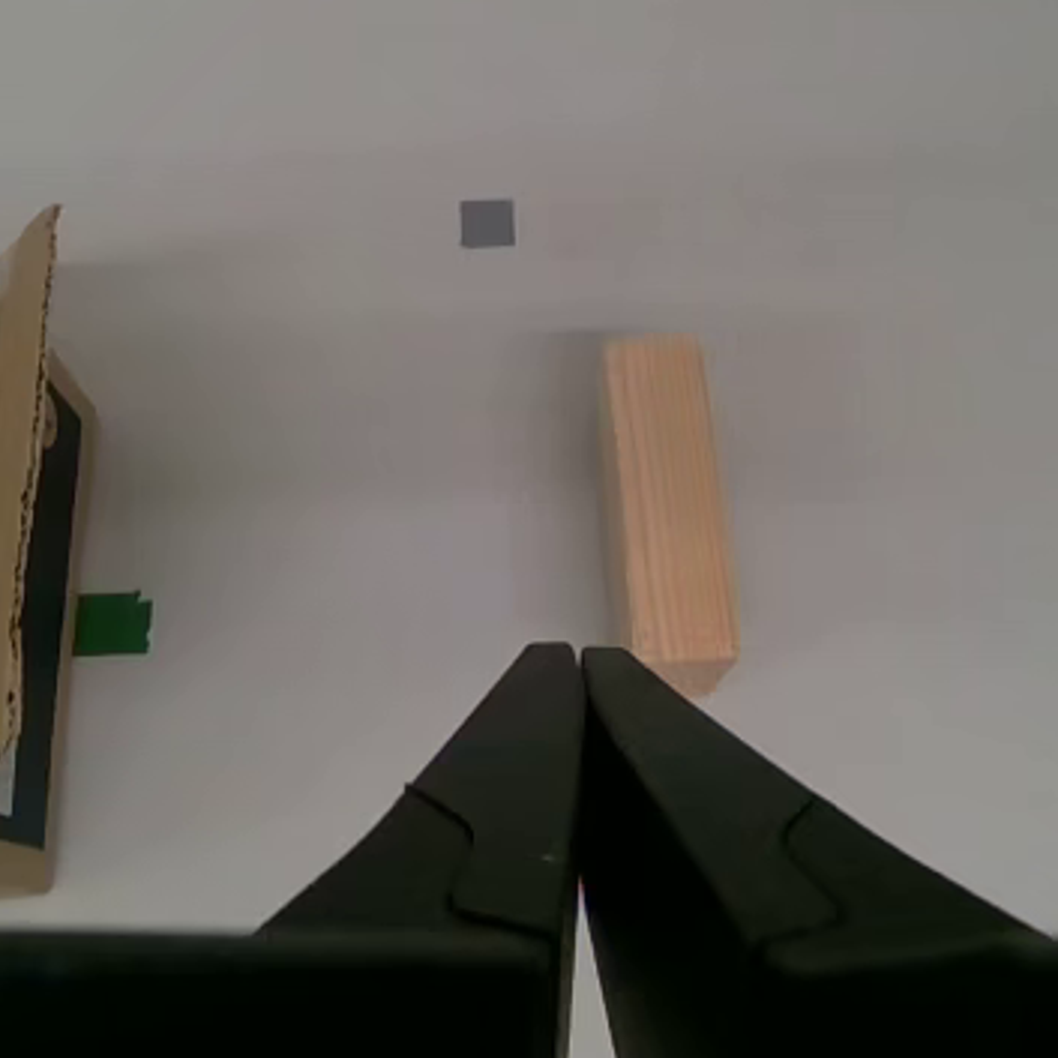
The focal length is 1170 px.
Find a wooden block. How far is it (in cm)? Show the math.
Position in the image: (669, 549)
Edges: (607, 522), (723, 510)
Size in pixels = √((723 - 607)² + (522 - 510)²) = 117 px
Actual size ≈ 4.1 cm
Depth = focal length × actual size / size in pixels = 1170 × 4.1 / 117 = 41.0 cm
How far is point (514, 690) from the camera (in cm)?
9.3
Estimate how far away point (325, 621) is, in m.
0.46
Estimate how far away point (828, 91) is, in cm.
55.4
